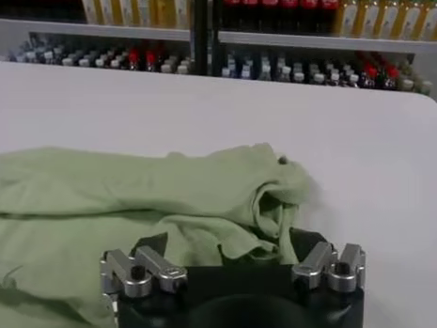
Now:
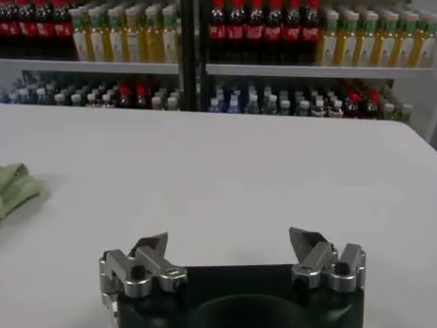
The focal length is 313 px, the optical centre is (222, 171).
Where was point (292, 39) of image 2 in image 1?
[310, 7]
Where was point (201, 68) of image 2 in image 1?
[213, 35]
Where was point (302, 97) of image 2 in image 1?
[316, 70]
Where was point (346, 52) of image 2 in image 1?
[367, 22]
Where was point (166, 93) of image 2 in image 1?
[177, 61]
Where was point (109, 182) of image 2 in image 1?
[118, 144]
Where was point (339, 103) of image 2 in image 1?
[355, 78]
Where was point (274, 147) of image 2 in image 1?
[289, 115]
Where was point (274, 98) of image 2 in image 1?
[288, 70]
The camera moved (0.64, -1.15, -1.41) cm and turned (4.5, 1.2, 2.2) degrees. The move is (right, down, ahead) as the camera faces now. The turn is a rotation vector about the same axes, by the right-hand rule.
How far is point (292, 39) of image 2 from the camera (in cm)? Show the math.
Same point in image 1: (310, 7)
Lens distortion: small
With the camera's turn undone = (310, 7) rotated by (-4.5, -1.2, -2.2) degrees = (294, 35)
Disparity in y = 35 - 39 = -4 px, too small to triangulate
Estimated depth ≈ 117.6 cm
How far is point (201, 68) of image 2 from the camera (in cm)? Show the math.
Same point in image 1: (213, 35)
Lens distortion: small
With the camera's turn undone = (213, 35) rotated by (-4.5, -1.2, -2.2) degrees = (202, 64)
Disparity in y = 64 - 68 = -4 px, too small to triangulate
Estimated depth ≈ 116.7 cm
